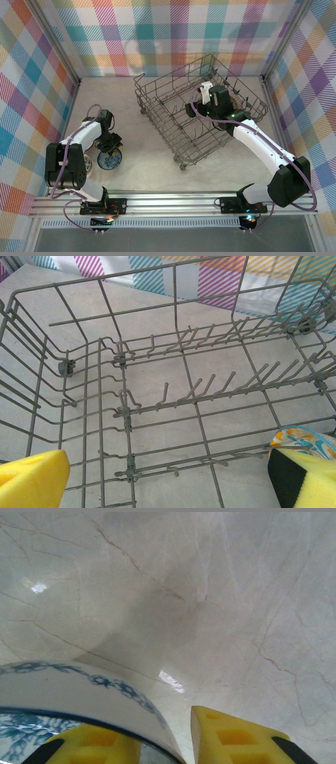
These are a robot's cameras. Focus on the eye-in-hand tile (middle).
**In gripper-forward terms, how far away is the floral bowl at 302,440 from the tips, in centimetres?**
11.4 cm

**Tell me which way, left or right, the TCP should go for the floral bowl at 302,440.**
right

